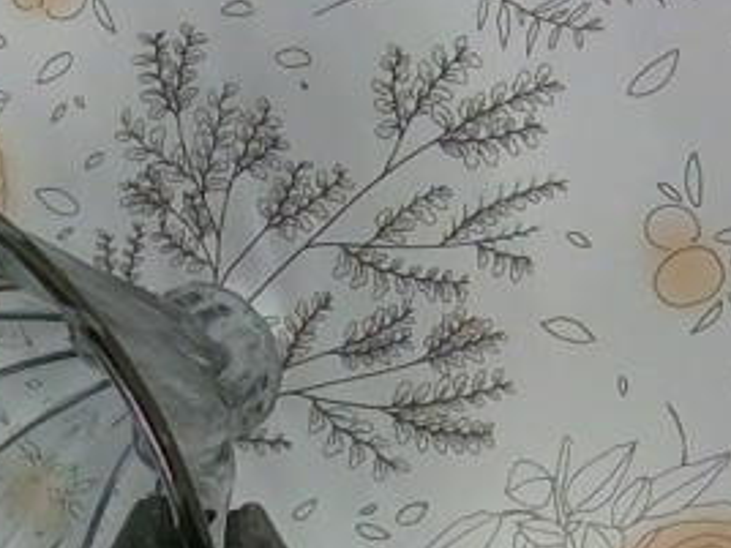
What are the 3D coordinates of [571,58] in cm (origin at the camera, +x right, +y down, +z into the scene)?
(3.9, -4.1, 21.9)

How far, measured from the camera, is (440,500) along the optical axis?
0.21 meters

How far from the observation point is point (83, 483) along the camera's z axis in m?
0.21

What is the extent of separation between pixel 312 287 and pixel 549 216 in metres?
0.05

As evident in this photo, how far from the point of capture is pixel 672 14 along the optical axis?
218mm

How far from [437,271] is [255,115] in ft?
0.16

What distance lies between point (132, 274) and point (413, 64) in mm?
70

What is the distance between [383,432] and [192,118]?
0.07 metres

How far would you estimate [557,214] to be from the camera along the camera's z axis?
0.711ft

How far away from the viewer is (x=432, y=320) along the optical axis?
8.52 inches

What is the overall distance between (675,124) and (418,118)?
1.90 inches

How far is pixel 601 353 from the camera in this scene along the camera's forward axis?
0.704 ft

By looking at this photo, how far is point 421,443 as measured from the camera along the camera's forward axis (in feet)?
0.71

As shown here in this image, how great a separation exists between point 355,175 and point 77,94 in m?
0.06

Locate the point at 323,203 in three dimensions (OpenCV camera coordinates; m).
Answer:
(-0.009, -0.014, 0.219)

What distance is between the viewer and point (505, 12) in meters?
0.22

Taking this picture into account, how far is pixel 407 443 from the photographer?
215 mm

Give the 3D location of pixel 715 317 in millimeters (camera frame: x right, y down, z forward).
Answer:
(66, 9, 214)
